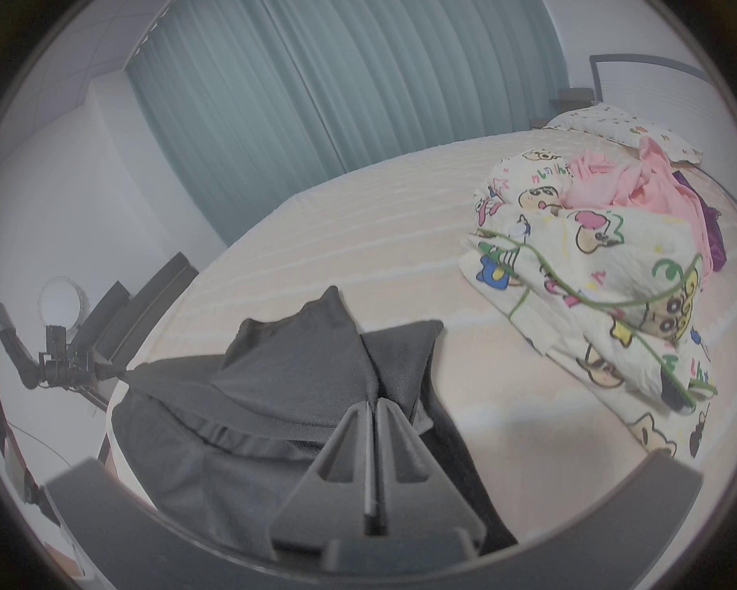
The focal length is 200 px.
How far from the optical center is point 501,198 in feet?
0.594

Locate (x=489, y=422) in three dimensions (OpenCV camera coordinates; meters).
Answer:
(0.070, 0.074, 0.096)

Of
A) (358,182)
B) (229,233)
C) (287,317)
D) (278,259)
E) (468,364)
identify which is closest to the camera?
(468,364)

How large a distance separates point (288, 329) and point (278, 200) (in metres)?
1.855

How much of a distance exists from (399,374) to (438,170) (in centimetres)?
56.9

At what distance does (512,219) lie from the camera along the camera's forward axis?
0.151m

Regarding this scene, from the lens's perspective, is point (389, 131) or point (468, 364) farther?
point (389, 131)

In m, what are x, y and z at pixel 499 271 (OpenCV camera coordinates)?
(0.103, -0.019, 0.144)

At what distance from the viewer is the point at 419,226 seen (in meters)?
0.287

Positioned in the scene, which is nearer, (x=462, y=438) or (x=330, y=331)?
(x=462, y=438)

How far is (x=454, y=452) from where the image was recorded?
84 mm

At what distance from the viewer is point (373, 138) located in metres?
1.162

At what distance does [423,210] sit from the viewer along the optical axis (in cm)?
32.3

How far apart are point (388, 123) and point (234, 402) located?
5.028 ft

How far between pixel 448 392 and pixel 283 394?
0.121 metres

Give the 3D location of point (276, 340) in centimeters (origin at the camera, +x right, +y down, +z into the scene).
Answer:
(-9.5, 4.6, 19.5)

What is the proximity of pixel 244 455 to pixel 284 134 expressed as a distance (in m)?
1.801

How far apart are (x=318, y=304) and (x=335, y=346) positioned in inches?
2.56

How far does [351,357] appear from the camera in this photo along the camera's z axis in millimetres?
144

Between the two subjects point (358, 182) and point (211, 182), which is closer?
point (358, 182)

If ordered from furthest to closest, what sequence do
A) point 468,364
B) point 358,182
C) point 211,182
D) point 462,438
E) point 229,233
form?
point 229,233
point 211,182
point 358,182
point 468,364
point 462,438

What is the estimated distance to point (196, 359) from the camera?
0.228 m

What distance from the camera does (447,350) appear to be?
141mm
